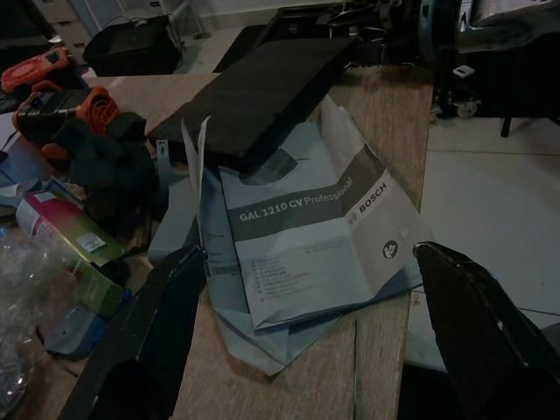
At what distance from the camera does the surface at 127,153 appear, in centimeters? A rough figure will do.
Roughly 32 centimeters.

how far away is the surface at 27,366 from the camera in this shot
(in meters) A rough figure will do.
Roughly 0.25 meters.

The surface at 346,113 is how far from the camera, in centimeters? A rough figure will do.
Roughly 36 centimeters.

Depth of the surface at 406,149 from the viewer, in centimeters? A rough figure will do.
Roughly 33 centimeters.

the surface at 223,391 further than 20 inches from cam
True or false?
False.

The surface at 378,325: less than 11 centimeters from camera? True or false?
False.

